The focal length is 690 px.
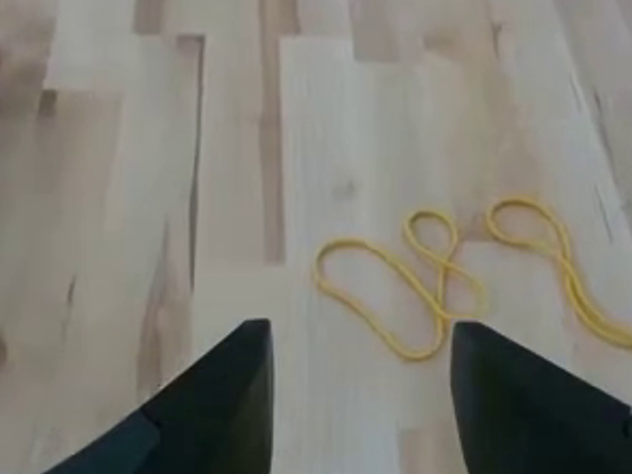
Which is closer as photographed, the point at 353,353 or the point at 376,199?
the point at 353,353

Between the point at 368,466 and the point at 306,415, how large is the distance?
0.033 meters

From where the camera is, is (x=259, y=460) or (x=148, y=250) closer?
(x=259, y=460)

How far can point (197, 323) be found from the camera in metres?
0.312

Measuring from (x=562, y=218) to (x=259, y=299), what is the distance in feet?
0.530

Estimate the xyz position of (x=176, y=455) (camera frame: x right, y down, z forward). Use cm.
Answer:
(-1.3, 2.1, 6.5)

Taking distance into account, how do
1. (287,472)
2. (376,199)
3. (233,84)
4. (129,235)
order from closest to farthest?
(287,472) < (129,235) < (376,199) < (233,84)

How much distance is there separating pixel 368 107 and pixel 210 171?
3.82 inches

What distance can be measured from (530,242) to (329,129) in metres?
0.120

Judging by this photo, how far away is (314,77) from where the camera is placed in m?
0.395

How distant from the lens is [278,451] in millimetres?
286

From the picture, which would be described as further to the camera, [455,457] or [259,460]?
[455,457]

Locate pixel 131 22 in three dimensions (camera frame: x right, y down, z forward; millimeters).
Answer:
(-110, -127, 407)

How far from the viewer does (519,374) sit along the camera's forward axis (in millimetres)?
86

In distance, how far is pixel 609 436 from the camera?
0.069 meters

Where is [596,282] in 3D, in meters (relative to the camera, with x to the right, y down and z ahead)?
(0.137, 0.022, 0.339)

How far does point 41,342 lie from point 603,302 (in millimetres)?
261

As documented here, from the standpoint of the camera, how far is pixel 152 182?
0.349 m

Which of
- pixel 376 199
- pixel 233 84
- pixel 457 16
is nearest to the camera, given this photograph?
pixel 376 199

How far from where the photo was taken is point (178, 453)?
65 mm

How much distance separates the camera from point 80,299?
31.4 cm

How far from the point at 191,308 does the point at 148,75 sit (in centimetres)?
14.7

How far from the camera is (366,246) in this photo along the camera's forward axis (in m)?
0.339
